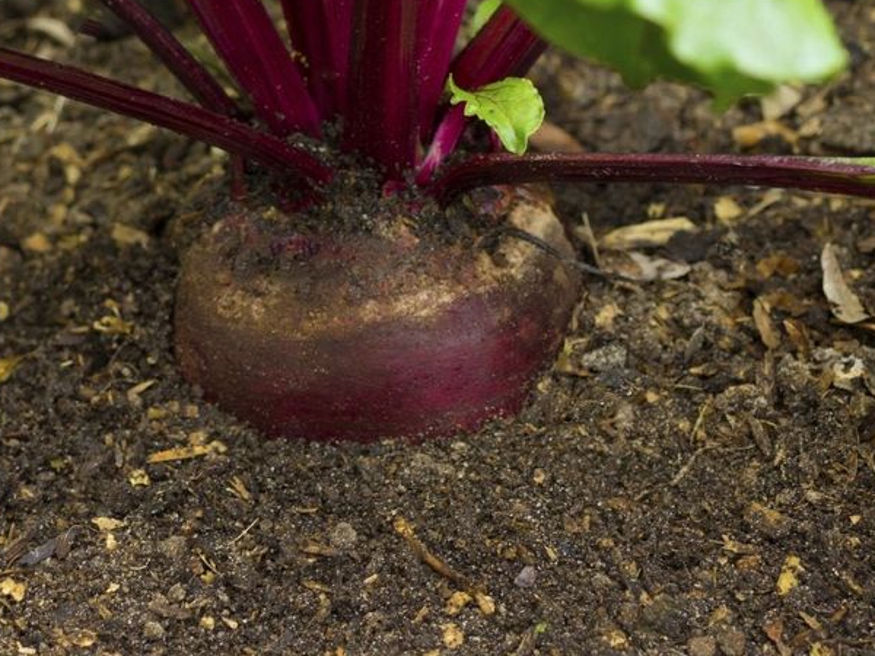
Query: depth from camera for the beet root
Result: The camera depth at the beet root is 48.8 cm.
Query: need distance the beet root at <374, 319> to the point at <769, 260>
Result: The straight-line distance between the beet root at <374, 319> and the point at <769, 260> is 9.4 cm.
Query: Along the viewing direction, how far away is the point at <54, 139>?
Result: The range from the camera to the point at <54, 139> is 58.6 cm.
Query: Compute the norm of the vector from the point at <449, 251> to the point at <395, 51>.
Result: Between the point at <449, 251> and the point at <395, 51>, the distance is 4.6 cm.
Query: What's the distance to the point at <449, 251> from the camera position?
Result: Judging by eye, the point at <449, 251> is 49.4 cm from the camera.
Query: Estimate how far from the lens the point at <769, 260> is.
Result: The point at <769, 260> is at a depth of 53.1 cm.
